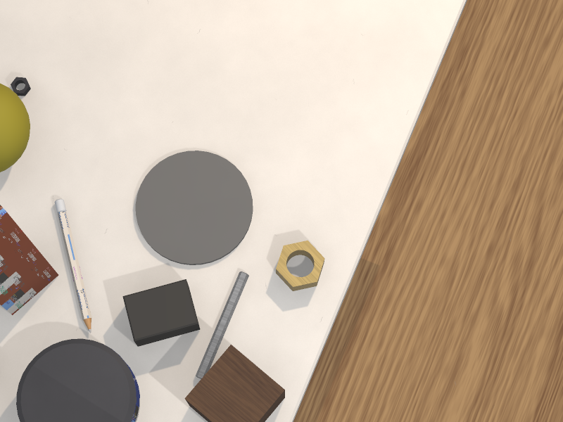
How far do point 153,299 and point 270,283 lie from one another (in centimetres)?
9.1

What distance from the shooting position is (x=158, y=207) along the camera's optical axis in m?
0.981

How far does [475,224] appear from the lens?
173.4 centimetres

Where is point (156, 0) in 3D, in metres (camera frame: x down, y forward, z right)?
(-0.167, 1.028, -0.099)

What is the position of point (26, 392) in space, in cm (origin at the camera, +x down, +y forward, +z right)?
(12.8, 91.5, -18.0)

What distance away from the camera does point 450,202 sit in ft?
5.714

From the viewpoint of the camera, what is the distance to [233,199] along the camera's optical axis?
0.982 m

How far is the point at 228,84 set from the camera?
1.010 metres

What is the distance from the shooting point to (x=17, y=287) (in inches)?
36.25

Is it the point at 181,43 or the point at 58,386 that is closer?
the point at 58,386

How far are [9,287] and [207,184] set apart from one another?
0.172 meters

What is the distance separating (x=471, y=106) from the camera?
1776mm

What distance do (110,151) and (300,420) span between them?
0.759 metres

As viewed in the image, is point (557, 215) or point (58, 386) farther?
point (557, 215)

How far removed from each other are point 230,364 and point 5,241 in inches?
7.19

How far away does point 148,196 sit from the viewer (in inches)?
38.70

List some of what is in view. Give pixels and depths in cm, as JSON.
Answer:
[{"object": "nut", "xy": [300, 250], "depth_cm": 96.2}, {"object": "block", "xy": [235, 391], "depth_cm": 90.0}]

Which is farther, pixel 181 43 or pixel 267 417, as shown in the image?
pixel 181 43
